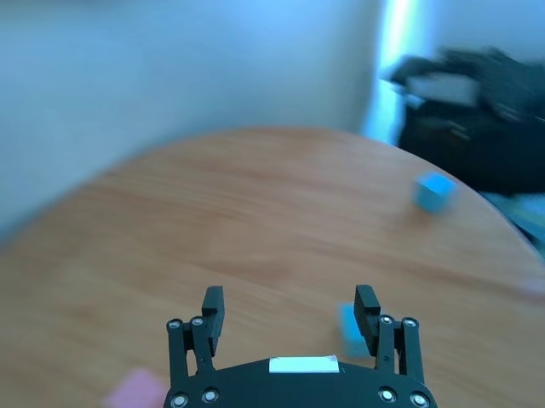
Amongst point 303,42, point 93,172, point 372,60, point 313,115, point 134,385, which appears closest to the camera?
point 134,385

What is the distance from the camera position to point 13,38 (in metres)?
0.370

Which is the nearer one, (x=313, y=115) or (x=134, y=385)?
(x=134, y=385)

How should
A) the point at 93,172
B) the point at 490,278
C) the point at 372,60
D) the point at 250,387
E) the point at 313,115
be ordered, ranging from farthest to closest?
1. the point at 372,60
2. the point at 313,115
3. the point at 93,172
4. the point at 490,278
5. the point at 250,387

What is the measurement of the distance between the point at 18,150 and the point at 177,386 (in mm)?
441

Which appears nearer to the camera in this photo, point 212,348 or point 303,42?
point 212,348

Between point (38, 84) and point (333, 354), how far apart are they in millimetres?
449

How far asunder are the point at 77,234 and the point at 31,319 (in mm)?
115

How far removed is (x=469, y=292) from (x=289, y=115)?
0.657m

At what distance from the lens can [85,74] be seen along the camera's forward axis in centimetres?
44.1

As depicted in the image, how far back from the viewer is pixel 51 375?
0.280 metres

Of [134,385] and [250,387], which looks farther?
[134,385]

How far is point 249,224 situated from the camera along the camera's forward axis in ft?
1.291

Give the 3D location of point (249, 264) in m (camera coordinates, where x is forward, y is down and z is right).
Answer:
(0.349, 0.060, -0.020)

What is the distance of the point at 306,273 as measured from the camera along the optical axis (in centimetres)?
33.4

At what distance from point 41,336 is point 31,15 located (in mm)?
348

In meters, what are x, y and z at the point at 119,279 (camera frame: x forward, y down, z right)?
(0.351, 0.076, -0.157)

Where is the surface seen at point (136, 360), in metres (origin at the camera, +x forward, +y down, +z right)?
(0.283, 0.131, -0.112)

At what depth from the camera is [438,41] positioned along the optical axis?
3.697 feet

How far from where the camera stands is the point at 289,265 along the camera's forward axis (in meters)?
0.343

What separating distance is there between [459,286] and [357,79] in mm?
944

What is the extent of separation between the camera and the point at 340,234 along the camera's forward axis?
1.211 feet

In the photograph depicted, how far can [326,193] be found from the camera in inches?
16.64
